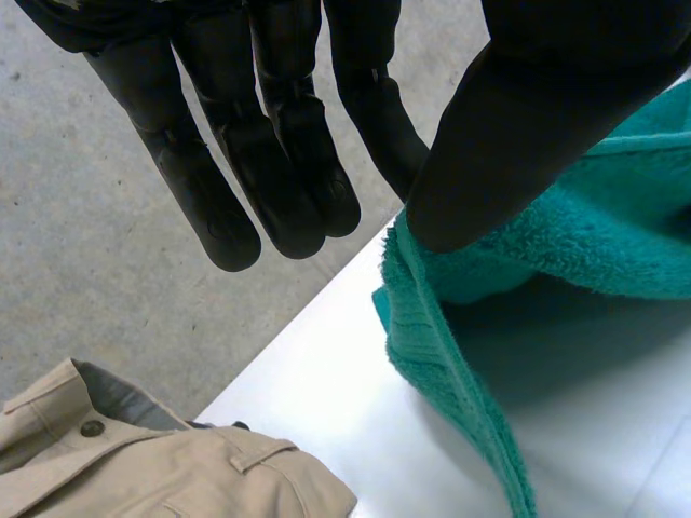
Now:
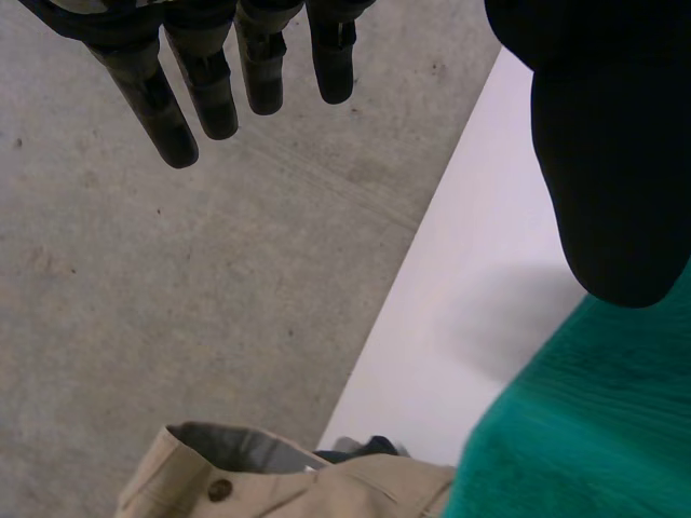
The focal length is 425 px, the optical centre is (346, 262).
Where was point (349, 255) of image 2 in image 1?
[268, 279]
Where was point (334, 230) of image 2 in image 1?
[263, 254]
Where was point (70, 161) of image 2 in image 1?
[58, 110]
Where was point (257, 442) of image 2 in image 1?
[138, 401]
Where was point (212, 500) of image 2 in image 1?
[82, 434]
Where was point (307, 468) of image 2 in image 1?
[174, 430]
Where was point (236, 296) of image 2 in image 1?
[159, 279]
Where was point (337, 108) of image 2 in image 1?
hidden
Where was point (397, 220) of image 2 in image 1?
[318, 266]
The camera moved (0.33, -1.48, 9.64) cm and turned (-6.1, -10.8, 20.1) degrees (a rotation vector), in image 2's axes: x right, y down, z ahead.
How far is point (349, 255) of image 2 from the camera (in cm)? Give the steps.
Same point in image 1: (268, 279)
Lens distortion: small
Without the rotation = (268, 279) rotated by (6.1, 10.8, -20.1) degrees = (350, 246)
Parallax in y = 246 − 255 = -9 px, too small to triangulate
Depth ≈ 58.3 cm
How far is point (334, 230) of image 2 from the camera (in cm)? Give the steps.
Same point in image 1: (263, 254)
Lens distortion: small
Without the rotation = (263, 254) rotated by (6.1, 10.8, -20.1) degrees = (337, 225)
Parallax in y = 225 − 230 = -5 px, too small to triangulate
Depth ≈ 57.7 cm
